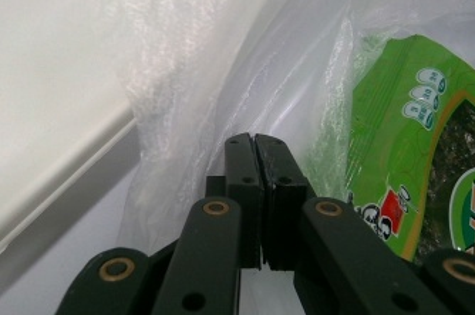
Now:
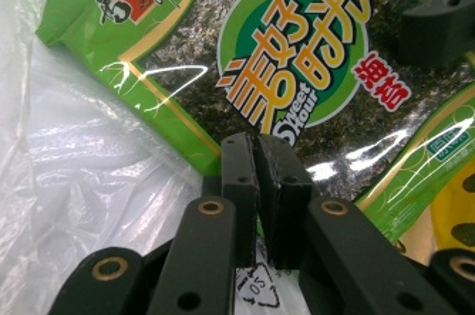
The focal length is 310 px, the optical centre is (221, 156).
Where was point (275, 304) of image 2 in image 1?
out of view
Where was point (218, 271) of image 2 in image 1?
on the gripper
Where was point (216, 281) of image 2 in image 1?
on the gripper
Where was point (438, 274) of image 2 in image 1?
on the gripper
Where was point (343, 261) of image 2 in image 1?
on the gripper
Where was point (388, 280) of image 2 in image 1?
on the gripper
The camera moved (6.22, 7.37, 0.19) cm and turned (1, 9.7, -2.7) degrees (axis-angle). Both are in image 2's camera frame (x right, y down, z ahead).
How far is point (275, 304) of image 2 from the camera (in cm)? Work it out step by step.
Match in image 1: out of view, so can't triangulate
Depth ≈ 11.9 cm
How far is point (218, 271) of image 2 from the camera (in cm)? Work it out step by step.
Match in image 1: it moves with the camera, so can't triangulate
Depth ≈ 5.0 cm
